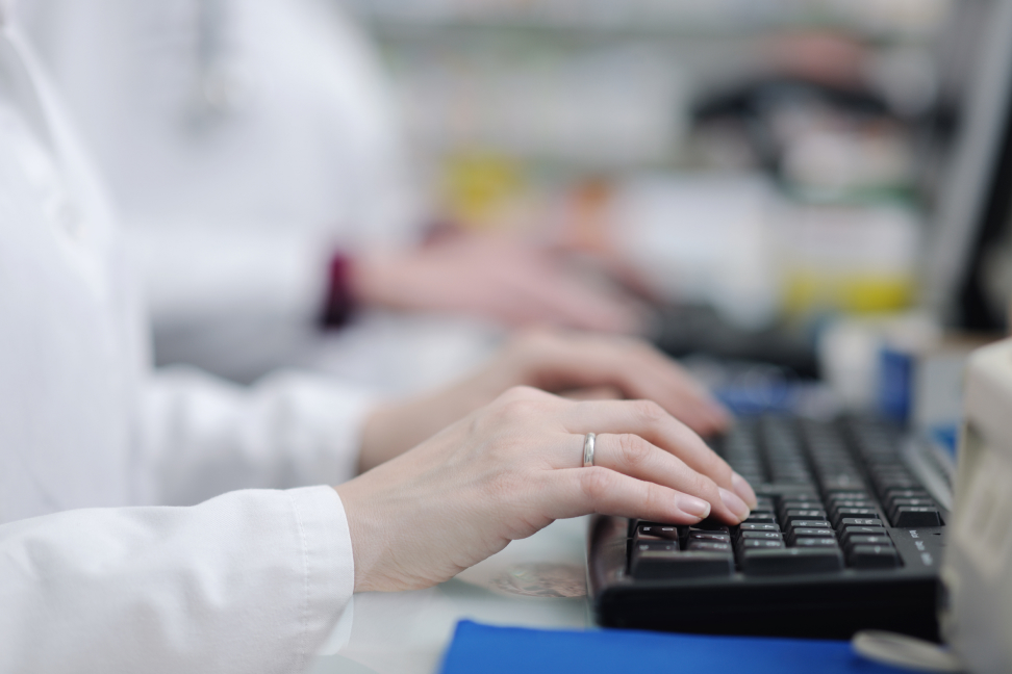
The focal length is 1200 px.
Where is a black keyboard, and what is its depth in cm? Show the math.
Pixel: (787, 545)
Endpoints: (590, 582), (943, 511)
Apparent size = sqrt((943 - 590)**2 + (582 - 511)**2) = 360 px
Real size ~ 15.0 cm
Depth = focal length * real size / apparent size = 1200 * 15.0 / 360 = 50.0 cm
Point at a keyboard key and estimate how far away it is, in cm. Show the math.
Pixel: (679, 565)
Endpoints: (631, 565), (733, 564)
Apparent size = sqrt((733 - 631)**2 + (565 - 564)**2) = 102 px
Real size ~ 4.2 cm
Depth = focal length * real size / apparent size = 1200 * 4.2 / 102 = 49.4 cm
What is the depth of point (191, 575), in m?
0.497
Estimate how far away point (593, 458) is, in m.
0.543
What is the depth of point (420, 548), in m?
0.528
